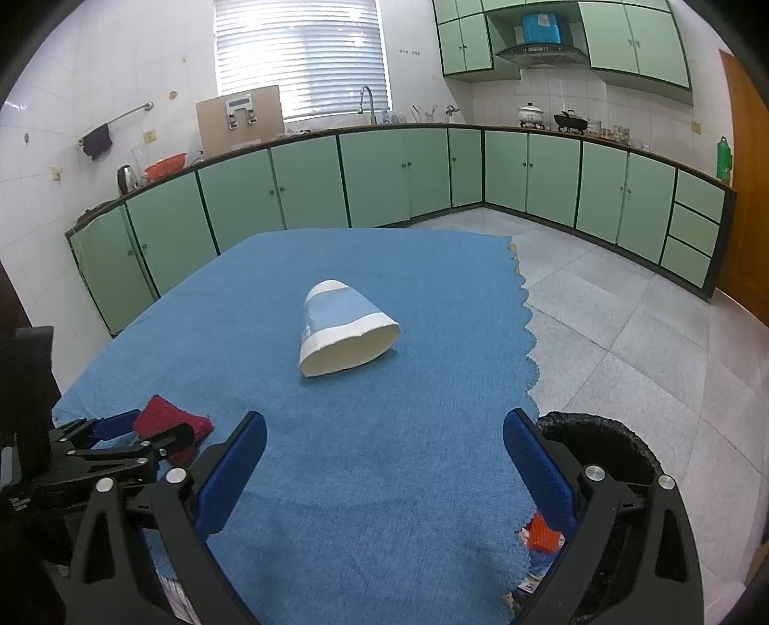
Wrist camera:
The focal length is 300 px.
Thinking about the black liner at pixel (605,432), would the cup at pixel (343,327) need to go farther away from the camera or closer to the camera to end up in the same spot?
farther

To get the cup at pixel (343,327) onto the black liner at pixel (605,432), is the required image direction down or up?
down

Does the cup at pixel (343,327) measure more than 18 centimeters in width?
no

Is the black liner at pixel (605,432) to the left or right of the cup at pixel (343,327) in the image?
right

